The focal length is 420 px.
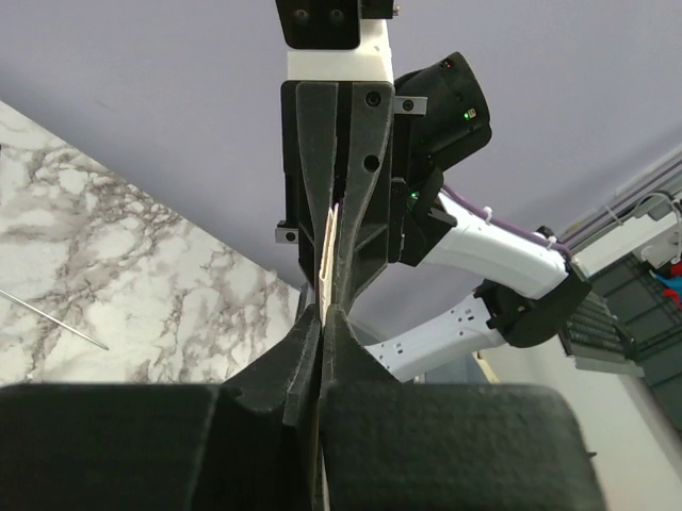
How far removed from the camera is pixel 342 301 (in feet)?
0.59

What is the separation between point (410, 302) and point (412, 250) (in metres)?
0.57

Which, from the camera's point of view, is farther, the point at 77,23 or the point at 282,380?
the point at 77,23

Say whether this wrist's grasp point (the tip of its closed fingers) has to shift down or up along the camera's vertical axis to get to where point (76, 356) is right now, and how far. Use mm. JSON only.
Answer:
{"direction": "down", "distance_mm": 95}

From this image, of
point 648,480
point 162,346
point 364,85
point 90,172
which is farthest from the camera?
point 648,480

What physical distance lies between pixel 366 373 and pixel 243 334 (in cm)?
63.8

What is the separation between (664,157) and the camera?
0.70 m

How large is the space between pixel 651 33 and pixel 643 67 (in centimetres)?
4.5

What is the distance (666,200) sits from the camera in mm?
685

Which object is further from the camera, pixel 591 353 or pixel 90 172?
pixel 591 353

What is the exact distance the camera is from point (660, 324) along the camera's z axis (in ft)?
7.31

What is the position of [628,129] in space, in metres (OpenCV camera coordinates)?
(0.460, -0.213, 0.670)

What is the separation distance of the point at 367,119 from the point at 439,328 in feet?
1.28

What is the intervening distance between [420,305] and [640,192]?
0.46 m

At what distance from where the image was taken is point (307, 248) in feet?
0.81

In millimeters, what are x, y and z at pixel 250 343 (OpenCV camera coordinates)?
(-155, 137, 691)

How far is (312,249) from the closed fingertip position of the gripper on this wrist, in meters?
0.10

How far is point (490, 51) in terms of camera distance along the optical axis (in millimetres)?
607

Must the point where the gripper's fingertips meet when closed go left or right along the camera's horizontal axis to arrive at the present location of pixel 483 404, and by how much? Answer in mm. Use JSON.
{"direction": "right", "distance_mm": 18}

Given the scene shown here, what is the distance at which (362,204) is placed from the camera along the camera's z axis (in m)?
0.20

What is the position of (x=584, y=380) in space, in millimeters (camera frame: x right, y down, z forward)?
(1364, 683, 2354)

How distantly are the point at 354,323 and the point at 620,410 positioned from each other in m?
2.02

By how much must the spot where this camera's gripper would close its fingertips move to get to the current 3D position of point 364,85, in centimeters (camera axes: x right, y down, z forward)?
(1.7, -10.7, 6.0)

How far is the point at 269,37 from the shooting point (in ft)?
2.00

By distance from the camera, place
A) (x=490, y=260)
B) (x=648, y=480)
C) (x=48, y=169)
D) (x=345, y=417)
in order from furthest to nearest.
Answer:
(x=648, y=480), (x=48, y=169), (x=490, y=260), (x=345, y=417)

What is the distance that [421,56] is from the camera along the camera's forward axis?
618mm

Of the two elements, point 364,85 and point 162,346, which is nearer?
point 364,85
